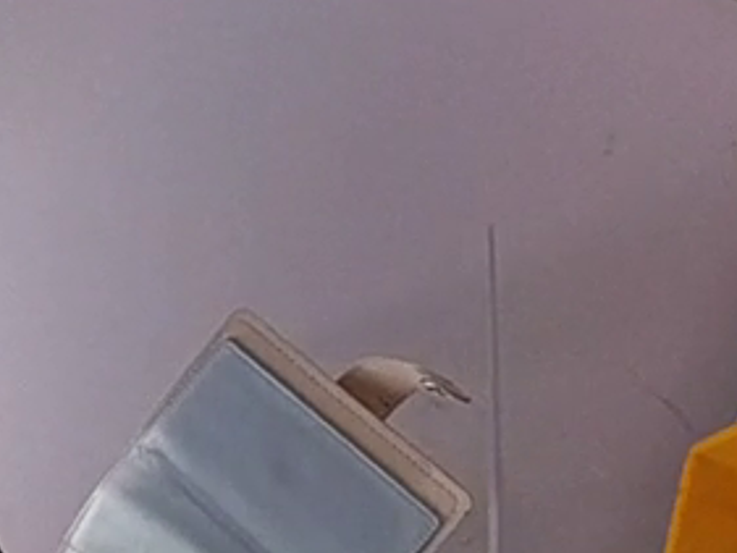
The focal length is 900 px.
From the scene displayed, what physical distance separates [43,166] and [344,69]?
244 millimetres

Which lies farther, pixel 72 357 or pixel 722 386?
pixel 722 386

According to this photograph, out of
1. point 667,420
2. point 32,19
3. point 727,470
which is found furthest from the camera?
point 667,420

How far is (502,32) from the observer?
687 mm

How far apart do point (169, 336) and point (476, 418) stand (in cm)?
24.1

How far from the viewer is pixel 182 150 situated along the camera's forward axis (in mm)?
661

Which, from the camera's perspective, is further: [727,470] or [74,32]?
[74,32]

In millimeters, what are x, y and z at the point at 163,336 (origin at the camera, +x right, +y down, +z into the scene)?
(-153, 46, 659)

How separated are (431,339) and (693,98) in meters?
0.299

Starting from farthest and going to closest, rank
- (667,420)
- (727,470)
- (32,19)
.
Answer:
(667,420)
(32,19)
(727,470)

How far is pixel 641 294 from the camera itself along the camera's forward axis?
2.289 feet

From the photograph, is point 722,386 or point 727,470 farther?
point 722,386

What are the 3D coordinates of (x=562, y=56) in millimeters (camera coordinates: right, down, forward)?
(155, -177, 692)

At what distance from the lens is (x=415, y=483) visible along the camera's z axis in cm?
28.3

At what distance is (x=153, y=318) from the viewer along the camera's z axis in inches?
25.92

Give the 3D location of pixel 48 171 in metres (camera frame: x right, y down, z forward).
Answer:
(-0.244, -0.076, 0.649)

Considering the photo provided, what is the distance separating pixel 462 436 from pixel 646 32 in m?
0.364

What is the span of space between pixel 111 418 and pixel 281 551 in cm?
40.6

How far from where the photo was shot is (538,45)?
690mm

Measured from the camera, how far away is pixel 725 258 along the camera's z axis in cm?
70.5

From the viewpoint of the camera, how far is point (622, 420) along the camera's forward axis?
2.283 ft

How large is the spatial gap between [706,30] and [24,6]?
1.853ft

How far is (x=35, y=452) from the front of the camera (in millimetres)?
648
